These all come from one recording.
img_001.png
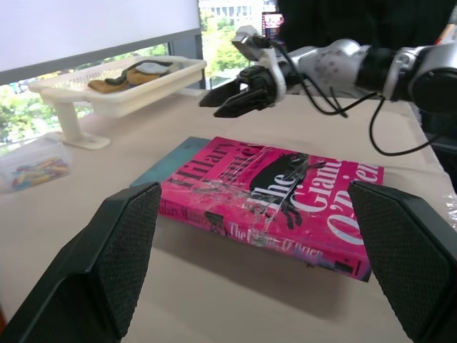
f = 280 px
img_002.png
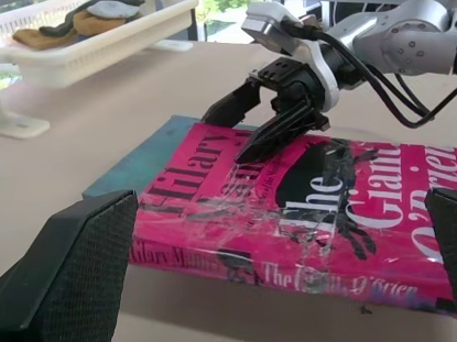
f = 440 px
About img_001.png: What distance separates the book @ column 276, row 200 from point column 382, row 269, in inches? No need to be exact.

8 inches

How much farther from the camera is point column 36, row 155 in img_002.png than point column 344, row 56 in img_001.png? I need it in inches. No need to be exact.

6 inches

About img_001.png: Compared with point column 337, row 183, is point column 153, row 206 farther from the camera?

nope

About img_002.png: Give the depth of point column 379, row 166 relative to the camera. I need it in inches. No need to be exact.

13 inches

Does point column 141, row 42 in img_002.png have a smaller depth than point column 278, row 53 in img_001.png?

nope

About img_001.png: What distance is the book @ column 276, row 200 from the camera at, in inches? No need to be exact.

11 inches

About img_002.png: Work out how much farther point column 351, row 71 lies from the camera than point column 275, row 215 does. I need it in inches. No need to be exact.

3 inches

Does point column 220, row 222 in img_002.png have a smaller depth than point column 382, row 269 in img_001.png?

nope

